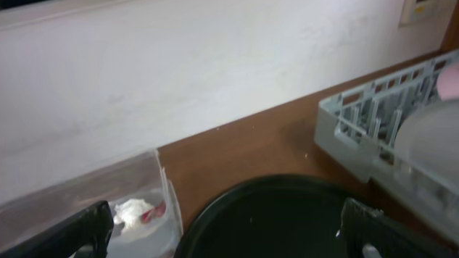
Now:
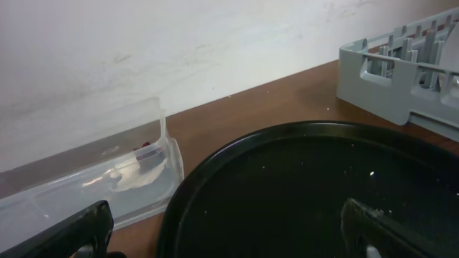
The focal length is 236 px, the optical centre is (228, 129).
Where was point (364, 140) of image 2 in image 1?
[332, 199]
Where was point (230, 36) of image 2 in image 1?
[220, 76]
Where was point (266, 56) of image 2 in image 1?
[253, 91]
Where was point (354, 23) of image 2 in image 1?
[334, 61]
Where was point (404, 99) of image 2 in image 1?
[367, 165]
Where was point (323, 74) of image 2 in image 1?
[304, 110]
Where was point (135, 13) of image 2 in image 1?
[130, 58]
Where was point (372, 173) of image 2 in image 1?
[338, 233]
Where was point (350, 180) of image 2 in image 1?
[318, 240]
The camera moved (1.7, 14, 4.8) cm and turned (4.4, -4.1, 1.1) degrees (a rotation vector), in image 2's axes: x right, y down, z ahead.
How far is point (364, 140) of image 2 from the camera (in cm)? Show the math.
Same point in image 1: (332, 199)
Lens distortion: small
Without the rotation = (332, 199) rotated by (-4.4, 4.1, -1.1) degrees = (358, 220)
Parallax in y = 220 − 140 = 80 px
Pixels from centre = 220 − 129 = 91 px
Depth = (focal length × move down − pixels from centre × move ahead) / parallax = (236 × 14 − 91 × 4.8) / 80 = (3304 − 436.8) / 80 = 2867.2 / 80 = 35.8 cm
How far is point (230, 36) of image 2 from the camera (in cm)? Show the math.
Same point in image 1: (220, 76)
Lens distortion: small
Without the rotation = (220, 76) rotated by (-4.4, 4.1, -1.1) degrees = (236, 95)
Parallax in y = 95 − 36 = 59 px
Pixels from centre = 95 − 129 = -34 px
Depth = (focal length × move down − pixels from centre × move ahead) / parallax = (236 × 14 − (-34) × 4.8) / 59 = (3304 − (-163.2)) / 59 = 3467.2 / 59 = 58.8 cm
